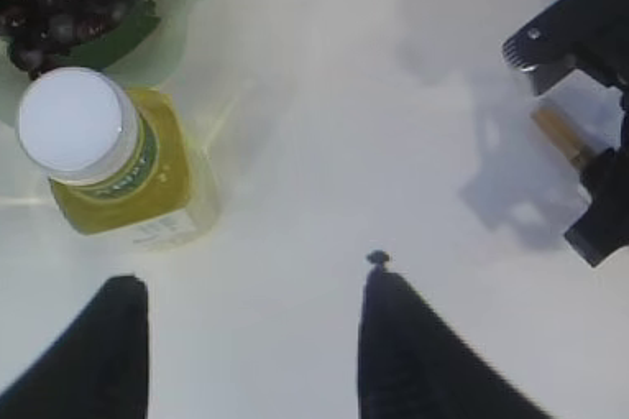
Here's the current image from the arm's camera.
fingertip-to-bottle located at (127,178) distance	19.5 cm
fingertip-to-white cap located at (76,122) distance	17.4 cm
